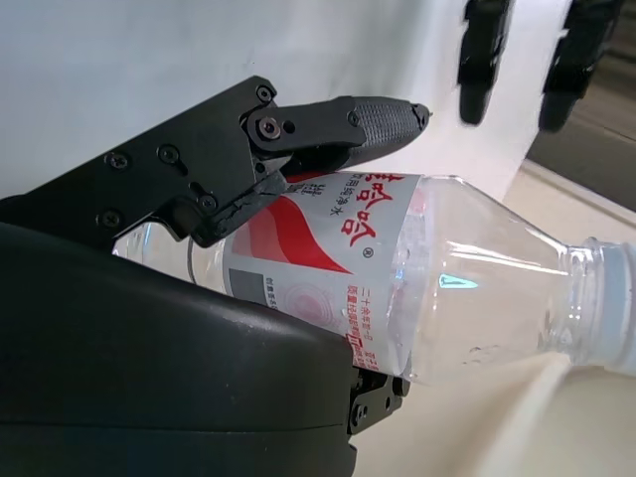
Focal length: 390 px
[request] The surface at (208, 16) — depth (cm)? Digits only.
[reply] 14.0
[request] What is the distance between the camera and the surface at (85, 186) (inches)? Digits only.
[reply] 2.6
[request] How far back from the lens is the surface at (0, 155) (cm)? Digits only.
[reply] 11.7
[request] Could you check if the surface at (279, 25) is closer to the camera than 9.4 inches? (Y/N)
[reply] Y
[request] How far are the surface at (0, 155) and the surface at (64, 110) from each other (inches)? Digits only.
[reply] 0.9
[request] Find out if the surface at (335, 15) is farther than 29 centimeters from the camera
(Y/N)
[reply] N
